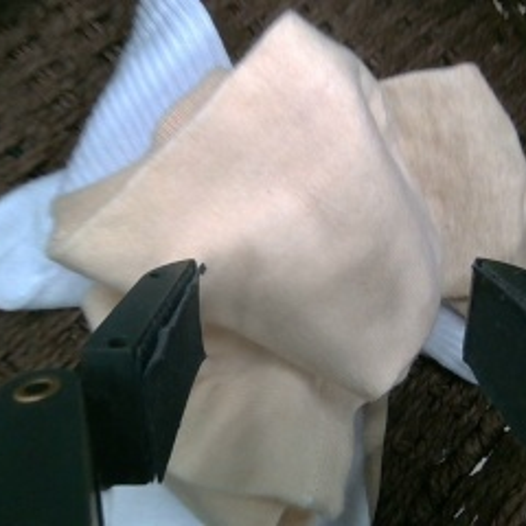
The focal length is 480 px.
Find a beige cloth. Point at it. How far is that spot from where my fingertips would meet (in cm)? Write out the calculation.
Where the fingertips would meet: pixel (330, 294), depth ≈ 11.4 cm
Beige cloth: pixel (332, 180), depth ≈ 9.7 cm
Forward = object depth - fingertip depth = 9.7 - 11.4 = -1.7 cm
Right of the fingertips ≈ -0.1 cm
Down from the fingertips ≈ -2.4 cm
Distance = √(forward² + right² + down²) = √((-1.7)² + (-0.1)² + (-2.4)²) = 2.9 cm
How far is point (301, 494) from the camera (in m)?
0.116
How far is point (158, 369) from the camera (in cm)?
7.1
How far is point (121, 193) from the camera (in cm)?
9.4
